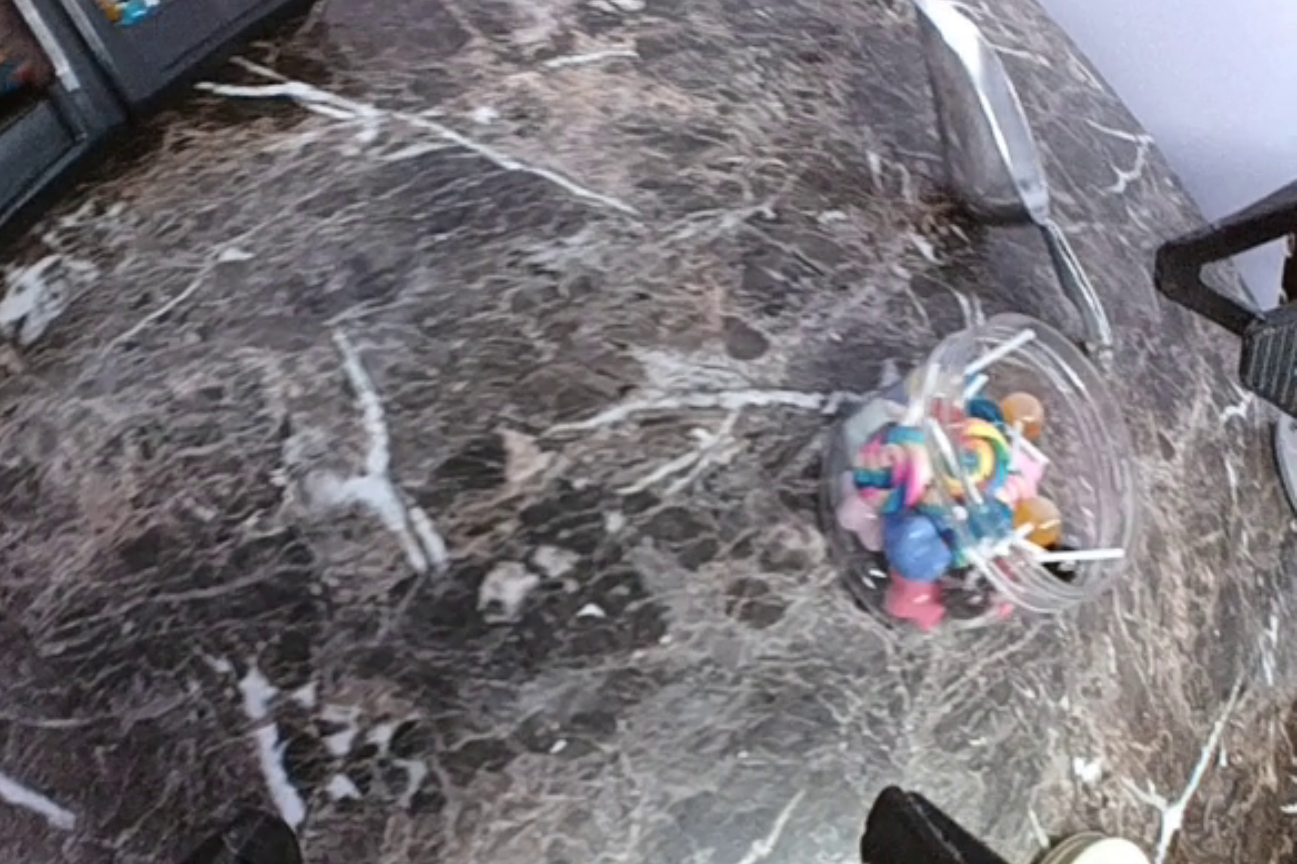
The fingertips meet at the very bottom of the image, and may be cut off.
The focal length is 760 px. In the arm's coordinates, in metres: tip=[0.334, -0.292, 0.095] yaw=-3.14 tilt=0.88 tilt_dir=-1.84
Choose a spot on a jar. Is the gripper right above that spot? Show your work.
Jar: at (976, 494)
Where the gripper would land: (478, 815)
Error right in the picture ~ 0.122 m
Error up in the picture ~ 0.074 m
Picture right, in the arm's axes = (cos(yaw), sin(yaw)) = (cos(-3.14), sin(-3.14)) = (-1.000, -0.002)
Picture up, in the arm's axes = (-sin(yaw), cos(yaw)) = (0.002, -1.000)
Move = error right * picture right + error up * picture up = 0.122 * (-1.000, -0.002) + 0.074 * (0.002, -1.000) = (-0.122, -0.074) m
Goal = tip + move = (0.334, -0.292) + (-0.122, -0.074) = (0.212, -0.366) m
Length of the move = sqrt((-0.122)**2 + (-0.074)**2) = 0.143 m
Lined up (within 0.02 m)? 0.143 >= 0.02, so no
